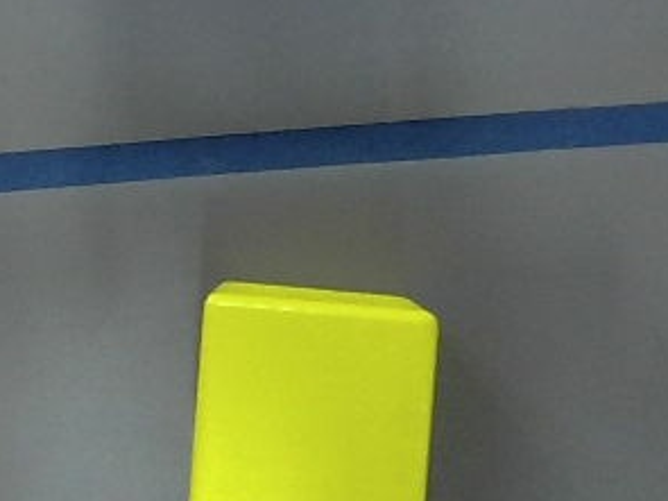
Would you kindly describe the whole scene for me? A bright yellow block with rounded edges sits on a plain grey surface, partly cut off by the bottom of the photo. Above it, a blue stripe crosses the view from left to right, rising slightly towards the right.
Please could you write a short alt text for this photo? A yellow block on a grey surface below a slanted blue stripe.
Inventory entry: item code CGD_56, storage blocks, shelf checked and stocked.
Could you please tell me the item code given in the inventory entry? The item code in the entry is CGD_56.
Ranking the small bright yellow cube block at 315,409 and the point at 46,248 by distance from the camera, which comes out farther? point at 46,248
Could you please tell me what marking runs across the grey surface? A straight blue stripe, which looks like tape, runs across the grey surface at a slight slant.
